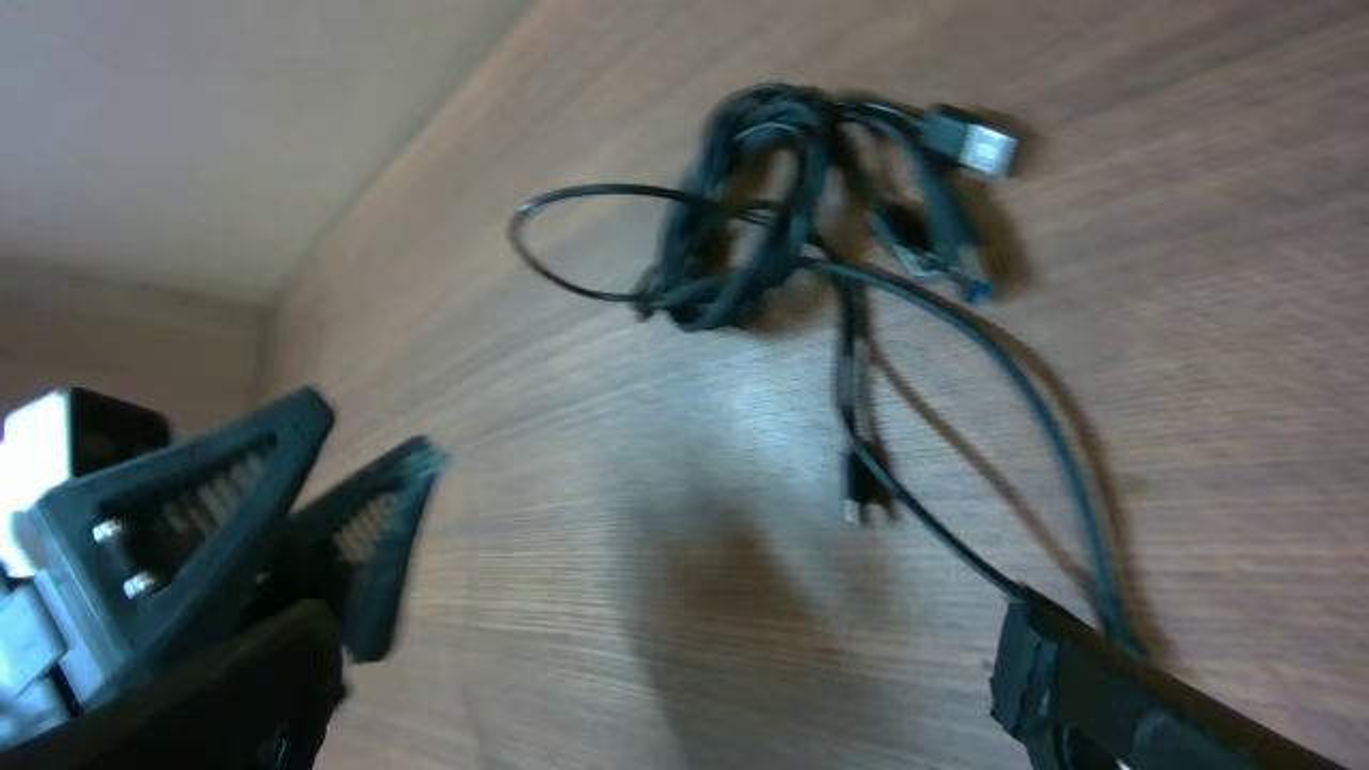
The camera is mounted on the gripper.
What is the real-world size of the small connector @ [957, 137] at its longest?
I'd say 2.8 cm.
